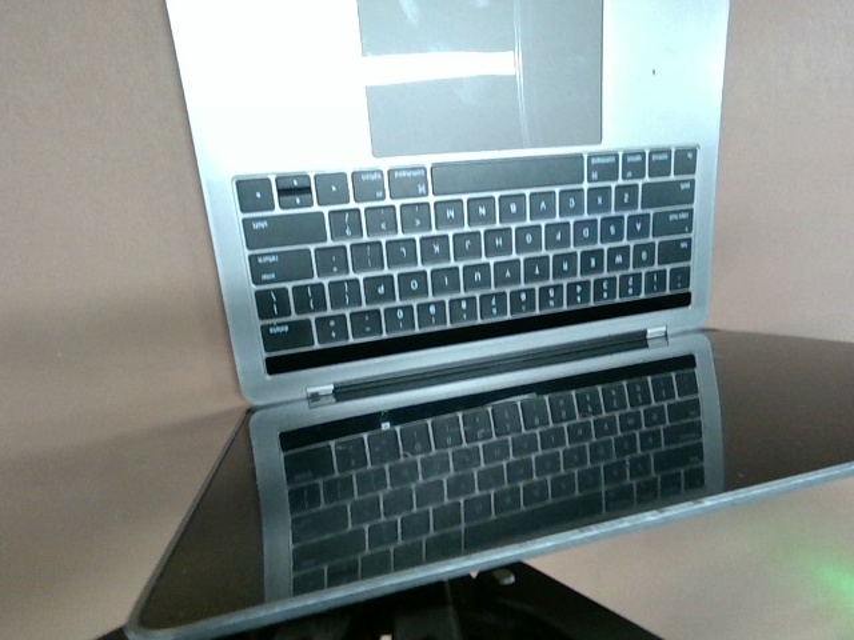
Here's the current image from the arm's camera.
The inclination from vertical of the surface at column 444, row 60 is 89 deg.
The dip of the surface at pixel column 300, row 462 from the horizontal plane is 80 deg.
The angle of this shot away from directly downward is 21 deg.
